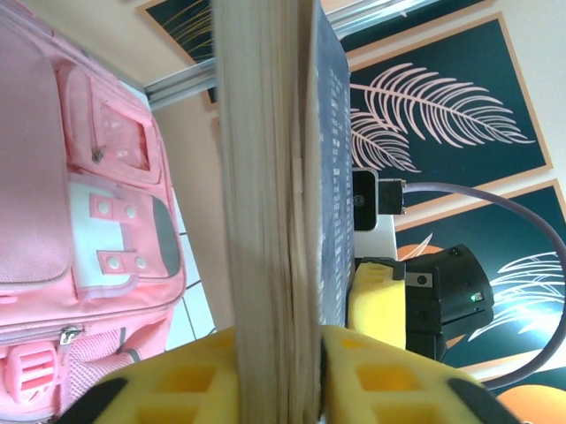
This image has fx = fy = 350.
Input: The spot at x=346, y=32: less than 40 centimetres from camera? Reply YES or NO.
Output: NO.
Input: What is the depth value of the spot at x=132, y=185? Round it.
Output: 42 centimetres.
Input: What's the range from the camera to the spot at x=251, y=310? Round it.
Output: 7 centimetres.
Input: what depth is the spot at x=223, y=52 at
Round it.
Output: 6 centimetres.
Input: Compute the depth of the spot at x=357, y=107 in camera coordinates. Round it.
Output: 72 centimetres.
